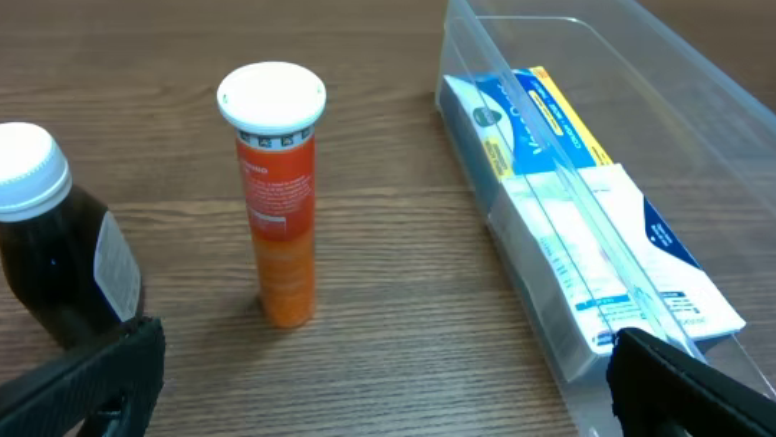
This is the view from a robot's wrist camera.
Estimate the left/right move needed to align the gripper with the white cap at [7, 163].
A. 0.121 m to the right B. 0.121 m to the left
Answer: B. 0.121 m to the left
Distance of the white cap at [7, 163] from the lens?
A. 0.504 m B. 0.927 m C. 0.274 m D. 0.149 m
Answer: D. 0.149 m
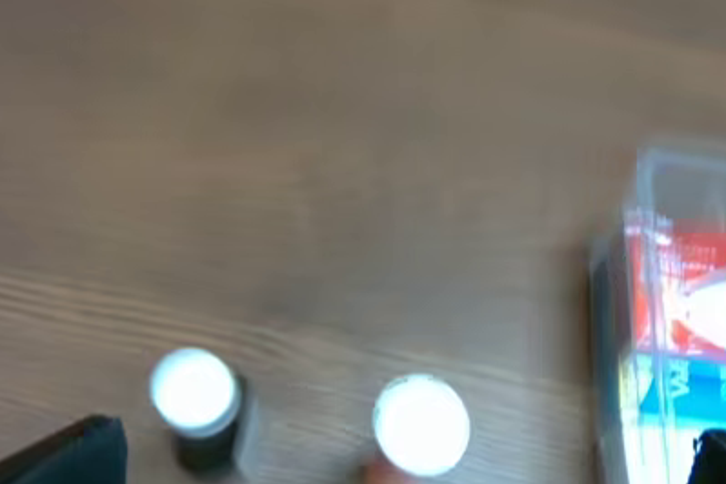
Estimate the left/right move needed to align the gripper with the white cap at [423, 415].
Answer: 0.007 m to the right.
Distance of the white cap at [423, 415] from the lens?
A. 0.217 m B. 0.425 m
Answer: A. 0.217 m
